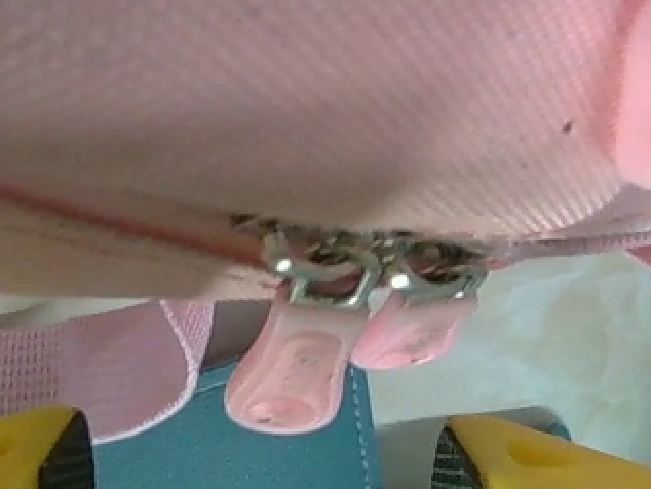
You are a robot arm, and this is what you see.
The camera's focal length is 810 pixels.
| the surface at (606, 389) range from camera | 0.209 meters |
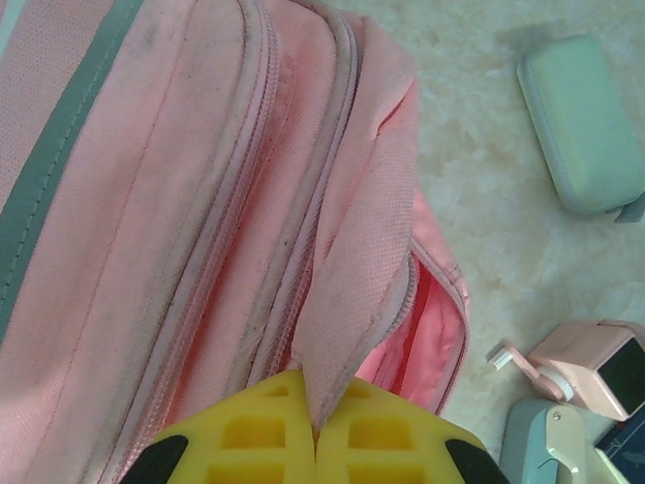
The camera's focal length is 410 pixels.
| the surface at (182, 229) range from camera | 0.104 meters |
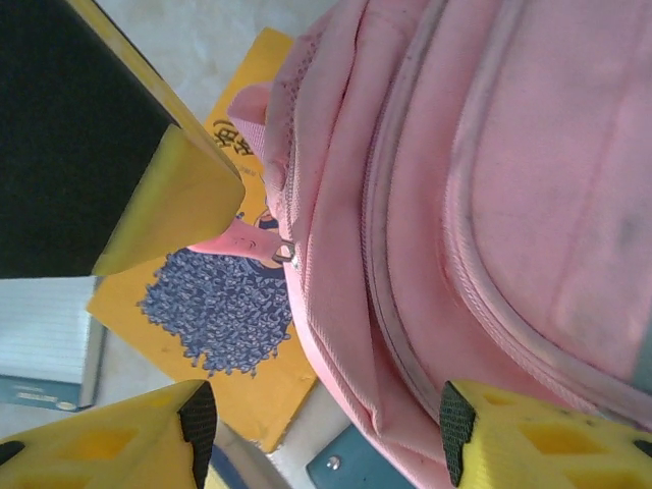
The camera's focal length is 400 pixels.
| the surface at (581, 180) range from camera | 0.119 meters |
